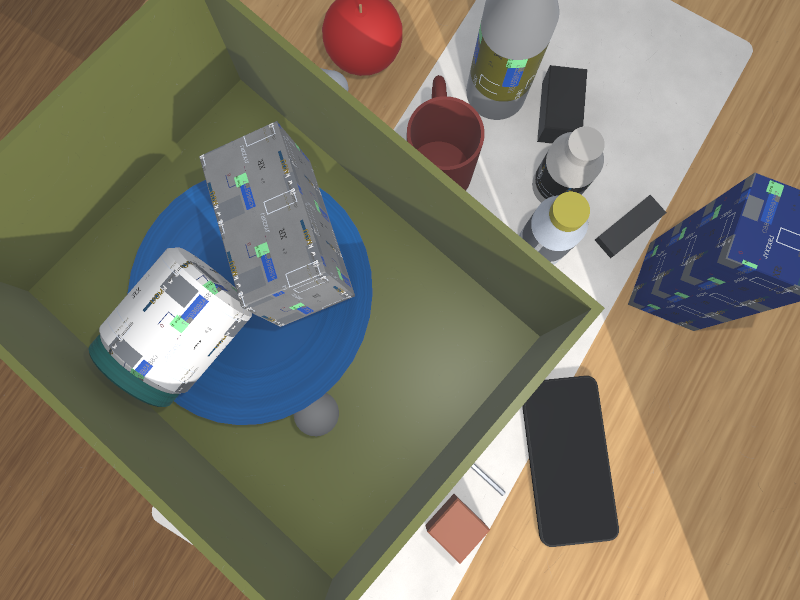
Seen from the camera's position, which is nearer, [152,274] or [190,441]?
[152,274]

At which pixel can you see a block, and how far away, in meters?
[630, 226], 0.641 meters

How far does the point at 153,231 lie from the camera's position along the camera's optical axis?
628mm

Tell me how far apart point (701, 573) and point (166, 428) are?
1.614ft

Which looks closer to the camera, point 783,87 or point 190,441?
point 190,441

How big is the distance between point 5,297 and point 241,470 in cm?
24.6

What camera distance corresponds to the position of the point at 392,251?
2.115ft

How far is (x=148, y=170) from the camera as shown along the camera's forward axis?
65.4cm

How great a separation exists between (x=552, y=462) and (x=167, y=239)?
1.338 ft

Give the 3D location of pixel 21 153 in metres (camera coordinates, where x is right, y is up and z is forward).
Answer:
(-0.280, 0.108, 0.500)

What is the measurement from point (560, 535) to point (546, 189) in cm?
31.1

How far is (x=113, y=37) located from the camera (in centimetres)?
49.8

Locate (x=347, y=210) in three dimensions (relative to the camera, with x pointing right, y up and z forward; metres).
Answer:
(-0.051, 0.086, 0.651)

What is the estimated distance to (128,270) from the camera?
0.64 m

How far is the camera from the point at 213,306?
0.53m

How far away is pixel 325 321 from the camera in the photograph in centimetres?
60.1

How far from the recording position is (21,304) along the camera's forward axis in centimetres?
58.0

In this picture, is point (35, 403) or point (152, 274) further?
point (35, 403)
